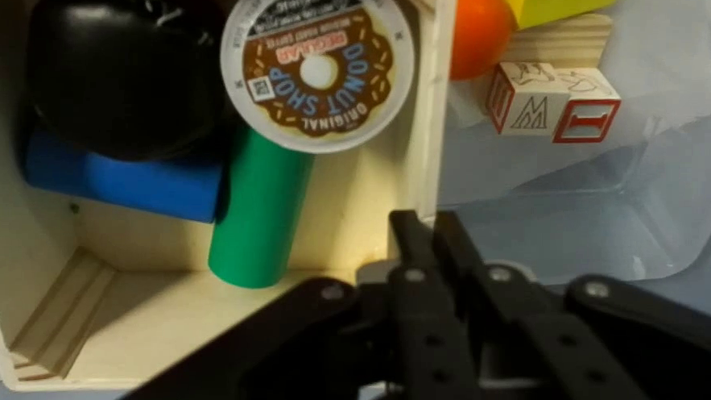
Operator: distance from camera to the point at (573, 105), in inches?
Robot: Around 12.5 in.
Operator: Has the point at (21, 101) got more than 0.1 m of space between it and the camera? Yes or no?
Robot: Yes.
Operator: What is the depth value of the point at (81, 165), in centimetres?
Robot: Close to 19.0 cm.
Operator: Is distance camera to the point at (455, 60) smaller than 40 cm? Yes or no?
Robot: Yes.
